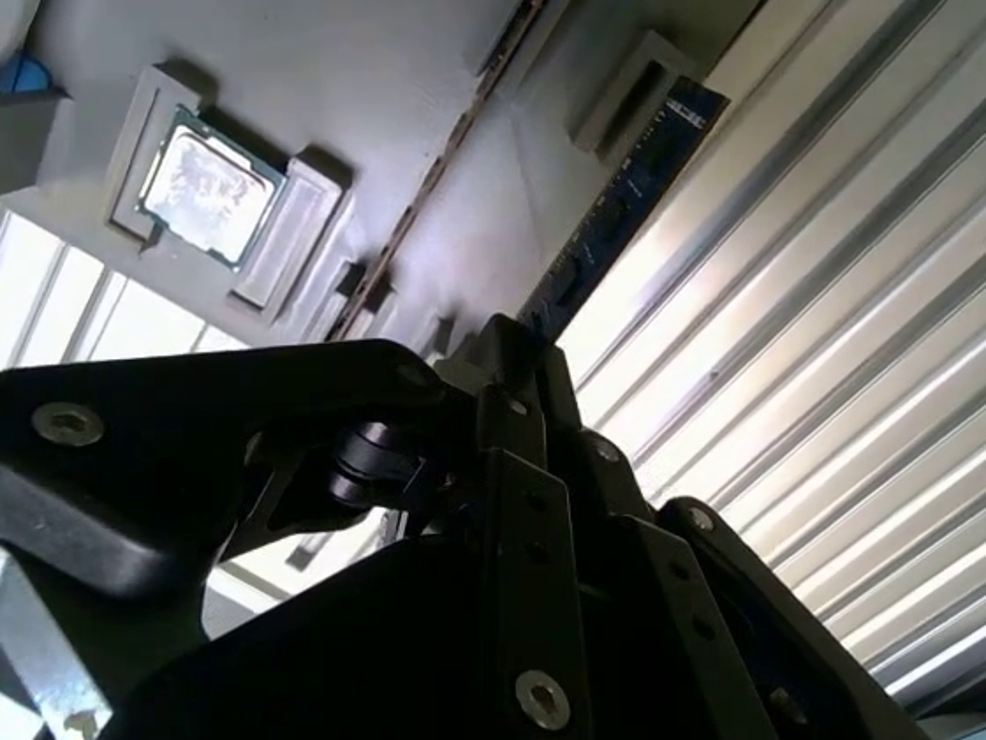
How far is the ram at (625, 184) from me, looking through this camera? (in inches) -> 5.3 in
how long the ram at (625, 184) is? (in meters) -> 0.057 m
